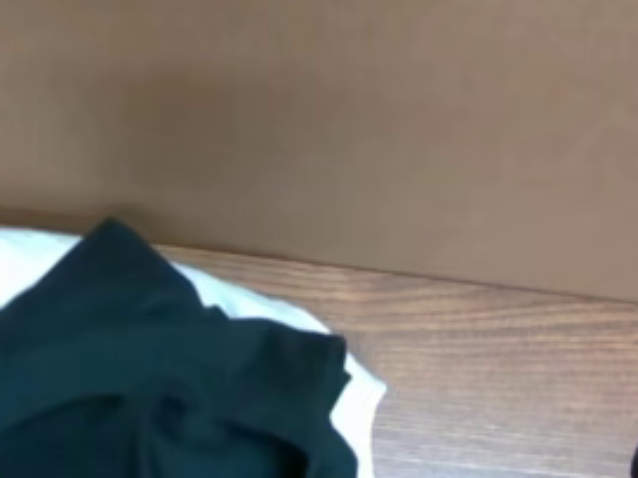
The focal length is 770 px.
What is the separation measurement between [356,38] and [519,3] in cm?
6.2

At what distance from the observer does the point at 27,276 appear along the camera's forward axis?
406mm

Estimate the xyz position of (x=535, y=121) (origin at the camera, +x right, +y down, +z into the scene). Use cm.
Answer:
(9.6, -5.3, 34.4)

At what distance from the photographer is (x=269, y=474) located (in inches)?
13.80

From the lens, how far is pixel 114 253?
1.289 feet

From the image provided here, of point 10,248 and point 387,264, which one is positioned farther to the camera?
point 387,264

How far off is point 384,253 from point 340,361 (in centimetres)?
12.7

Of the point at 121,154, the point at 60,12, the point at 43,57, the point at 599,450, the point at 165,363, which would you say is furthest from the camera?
the point at 599,450

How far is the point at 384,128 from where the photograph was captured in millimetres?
359

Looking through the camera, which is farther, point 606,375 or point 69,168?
point 606,375

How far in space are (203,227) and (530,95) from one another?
23.4 centimetres

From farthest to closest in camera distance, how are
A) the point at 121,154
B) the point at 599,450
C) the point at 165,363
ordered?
the point at 599,450
the point at 121,154
the point at 165,363

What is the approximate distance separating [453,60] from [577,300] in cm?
29.3

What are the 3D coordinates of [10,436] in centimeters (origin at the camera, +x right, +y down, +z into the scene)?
(-13.9, 8.8, 34.2)

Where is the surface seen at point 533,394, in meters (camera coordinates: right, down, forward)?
(0.136, 0.099, 0.510)

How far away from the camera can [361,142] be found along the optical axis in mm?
372

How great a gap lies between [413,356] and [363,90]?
23.2 cm

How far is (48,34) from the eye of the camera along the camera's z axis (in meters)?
0.306

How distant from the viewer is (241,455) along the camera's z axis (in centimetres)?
34.8

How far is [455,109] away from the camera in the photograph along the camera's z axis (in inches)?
13.39

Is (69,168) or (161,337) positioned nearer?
(161,337)

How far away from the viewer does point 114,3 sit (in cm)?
28.6
